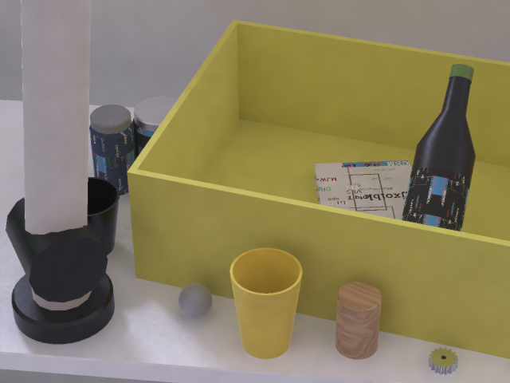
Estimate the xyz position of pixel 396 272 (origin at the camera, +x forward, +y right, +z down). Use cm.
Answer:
(142.4, 16.7, 9.6)

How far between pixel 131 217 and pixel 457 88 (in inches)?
17.61

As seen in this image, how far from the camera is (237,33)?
5.801 feet

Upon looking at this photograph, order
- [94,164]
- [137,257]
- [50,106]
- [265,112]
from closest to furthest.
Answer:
[50,106] → [137,257] → [94,164] → [265,112]

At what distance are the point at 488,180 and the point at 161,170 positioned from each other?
19.24 inches

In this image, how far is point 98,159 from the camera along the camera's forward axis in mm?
1673

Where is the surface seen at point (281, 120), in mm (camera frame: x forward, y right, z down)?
(1837, 41, -109)

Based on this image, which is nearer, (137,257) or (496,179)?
(137,257)

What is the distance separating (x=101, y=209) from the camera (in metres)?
1.622

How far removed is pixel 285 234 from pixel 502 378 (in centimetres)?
30.7

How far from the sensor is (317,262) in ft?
4.773

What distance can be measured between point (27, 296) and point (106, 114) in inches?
11.79

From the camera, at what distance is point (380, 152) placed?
178.9 centimetres

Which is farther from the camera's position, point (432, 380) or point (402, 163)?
point (402, 163)

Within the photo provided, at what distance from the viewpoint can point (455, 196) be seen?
4.893 feet

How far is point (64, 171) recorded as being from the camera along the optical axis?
53.29 inches

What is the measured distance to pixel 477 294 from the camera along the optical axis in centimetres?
140.5
